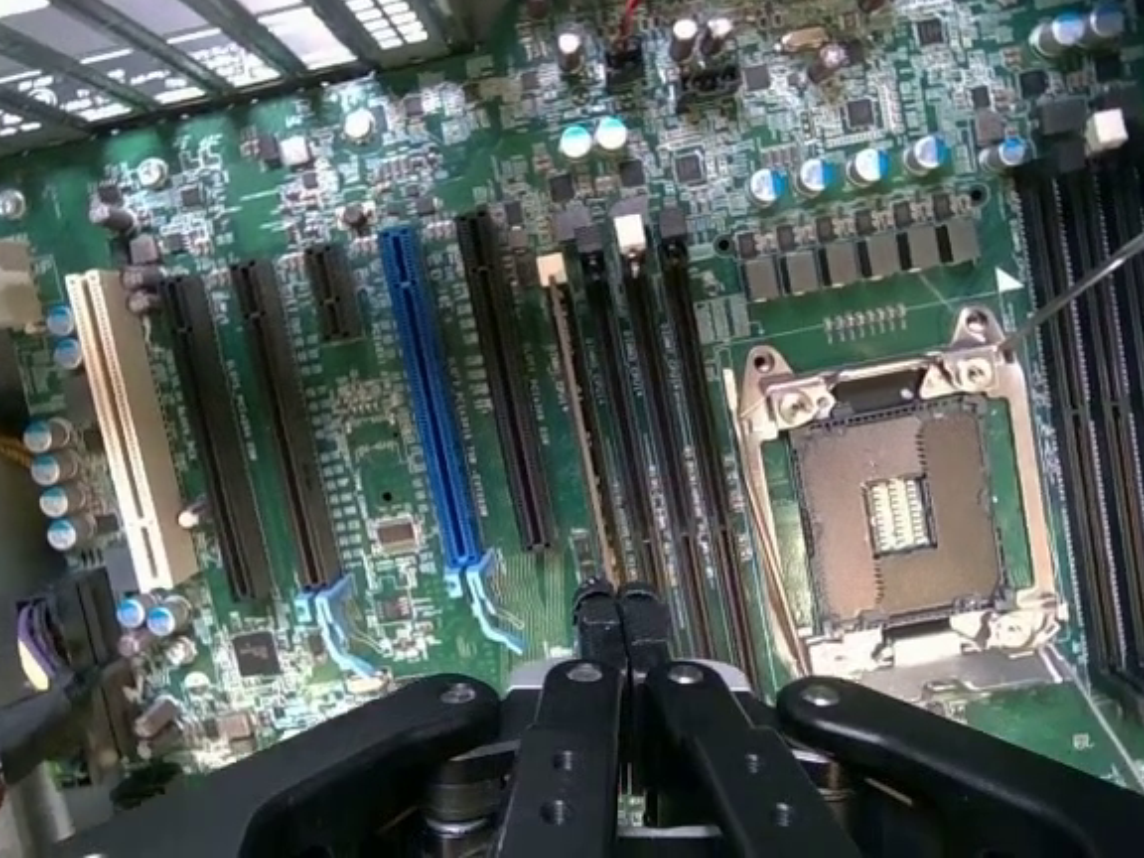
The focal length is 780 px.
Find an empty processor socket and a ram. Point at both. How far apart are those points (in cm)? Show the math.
Empty processor socket: pixel (896, 501), depth ≈ 20.9 cm
Ram: pixel (578, 422), depth ≈ 20.9 cm
Offset in the image plane ≈ 8.8 cm
Depth offset = 20.9 − 20.9 = 0.0 cm
Total distance = √(offset in the image plane² + depth offset²) = √(8.8² + 0.0²) = 8.8 cm
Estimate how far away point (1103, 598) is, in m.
0.205
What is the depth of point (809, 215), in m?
0.205
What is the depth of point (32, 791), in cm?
21.1
